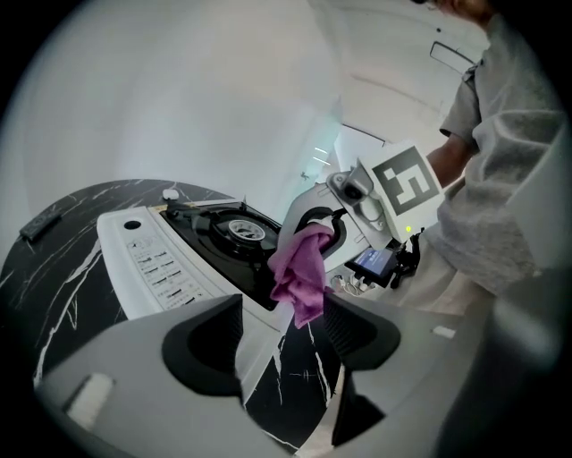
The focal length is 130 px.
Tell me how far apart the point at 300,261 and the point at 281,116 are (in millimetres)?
1359

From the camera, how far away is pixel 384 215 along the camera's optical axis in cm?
12.2

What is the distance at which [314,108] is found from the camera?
1239 mm

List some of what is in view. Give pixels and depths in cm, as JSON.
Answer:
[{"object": "cloth", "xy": [299, 267], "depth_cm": 12.6}]

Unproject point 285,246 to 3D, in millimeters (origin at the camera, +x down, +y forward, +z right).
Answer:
(19, 147, 0)

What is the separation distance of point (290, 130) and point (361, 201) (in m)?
1.447

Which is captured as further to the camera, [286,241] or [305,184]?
[305,184]

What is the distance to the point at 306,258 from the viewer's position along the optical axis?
130 millimetres

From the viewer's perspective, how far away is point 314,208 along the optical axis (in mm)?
152

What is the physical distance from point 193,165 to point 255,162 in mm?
547

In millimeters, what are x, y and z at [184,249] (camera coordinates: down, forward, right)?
(23, 133, -116)

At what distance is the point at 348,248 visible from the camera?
14.6cm

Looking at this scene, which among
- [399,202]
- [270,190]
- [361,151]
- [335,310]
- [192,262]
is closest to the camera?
[335,310]

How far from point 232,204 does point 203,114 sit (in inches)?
28.52

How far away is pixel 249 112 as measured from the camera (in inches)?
30.29

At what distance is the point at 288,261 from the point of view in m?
0.128

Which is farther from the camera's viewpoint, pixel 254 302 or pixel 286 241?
pixel 286 241

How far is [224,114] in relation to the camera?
2.153 feet
